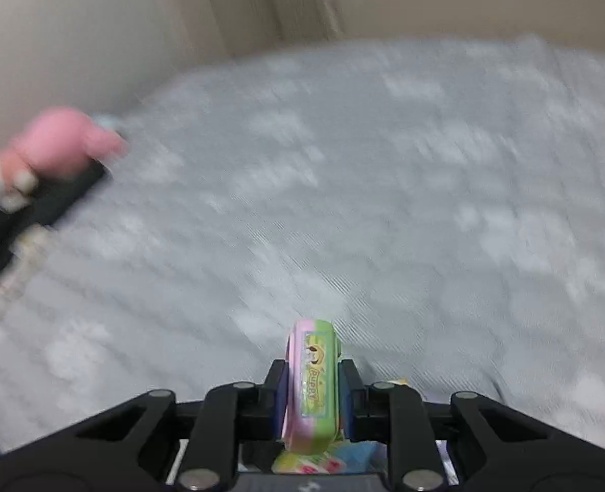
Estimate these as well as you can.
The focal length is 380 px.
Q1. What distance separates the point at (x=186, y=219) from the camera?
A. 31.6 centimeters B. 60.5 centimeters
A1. B

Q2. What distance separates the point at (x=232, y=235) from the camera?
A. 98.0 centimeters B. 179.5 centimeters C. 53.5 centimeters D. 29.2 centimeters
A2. C

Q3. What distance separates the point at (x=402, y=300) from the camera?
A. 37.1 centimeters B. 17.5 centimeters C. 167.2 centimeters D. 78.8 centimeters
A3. A

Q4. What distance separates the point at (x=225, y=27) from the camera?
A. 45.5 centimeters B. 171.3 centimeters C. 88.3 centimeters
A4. B

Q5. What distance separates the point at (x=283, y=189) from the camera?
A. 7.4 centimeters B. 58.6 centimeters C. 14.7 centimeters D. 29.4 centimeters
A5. B

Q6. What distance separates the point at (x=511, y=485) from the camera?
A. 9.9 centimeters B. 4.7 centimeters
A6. B

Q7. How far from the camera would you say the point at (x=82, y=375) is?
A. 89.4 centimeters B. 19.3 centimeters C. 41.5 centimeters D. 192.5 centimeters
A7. C

